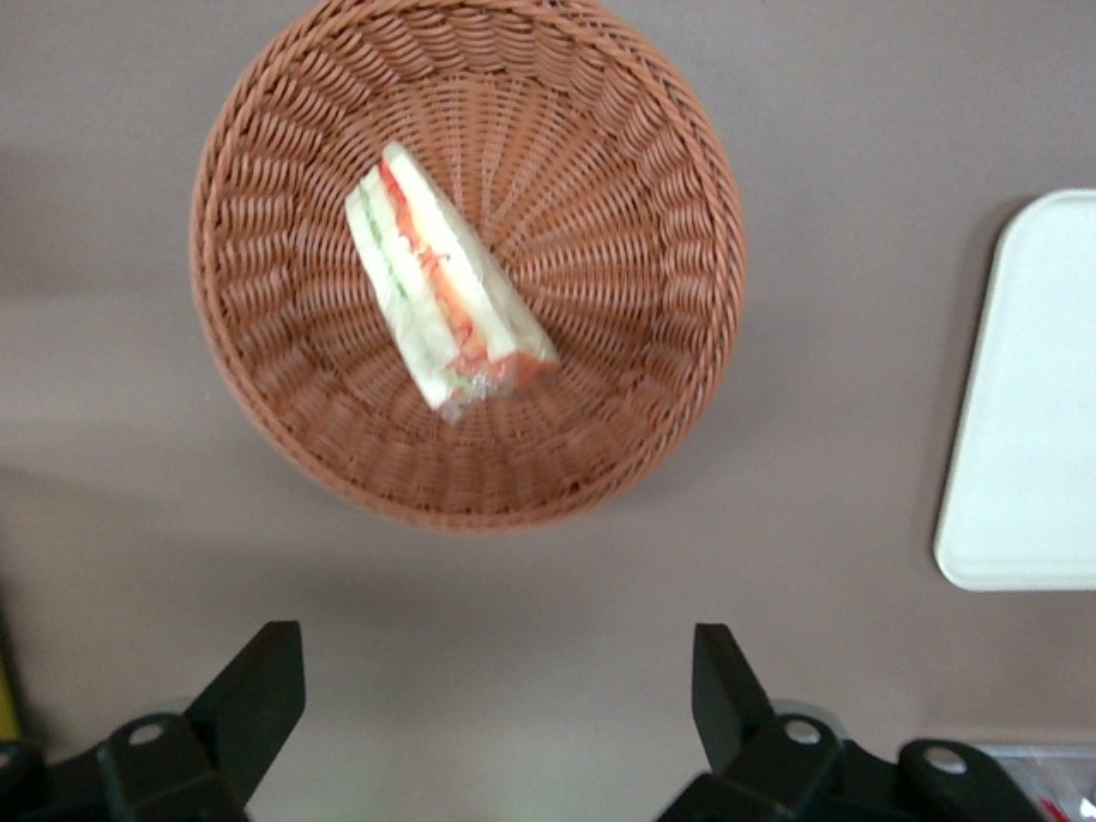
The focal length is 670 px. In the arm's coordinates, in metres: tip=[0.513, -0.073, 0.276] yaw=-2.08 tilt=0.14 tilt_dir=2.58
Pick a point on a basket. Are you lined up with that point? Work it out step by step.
Basket: pixel (560, 132)
Going straight down, the gripper lands at: (533, 379)
Gap right in the picture ~ 0.018 m
Gap up in the picture ~ 0.140 m
Picture right, in the arm's axes = (cos(yaw), sin(yaw)) = (cos(-2.08), sin(-2.08)) = (-0.487, -0.873)
Picture up, in the arm's axes = (-sin(yaw), cos(yaw)) = (0.873, -0.487)
Move = gap right * picture right + gap up * picture up = 0.018 * (-0.487, -0.873) + 0.140 * (0.873, -0.487) = (0.113, -0.084) m
Target = tip + move = (0.513, -0.073) + (0.113, -0.084) = (0.626, -0.157) m
Distance to move = sqrt(0.113**2 + (-0.084)**2) = 0.141 m
Lined up (within 0.02 m)? 0.141 >= 0.02, so no
